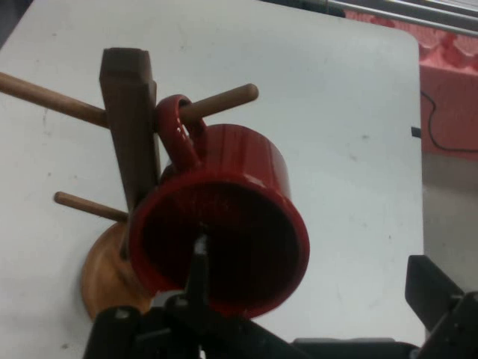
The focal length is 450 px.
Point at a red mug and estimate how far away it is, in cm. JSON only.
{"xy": [249, 250], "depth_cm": 29.0}
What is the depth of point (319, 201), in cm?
55.4
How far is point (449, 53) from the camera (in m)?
1.111
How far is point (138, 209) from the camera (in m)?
0.235
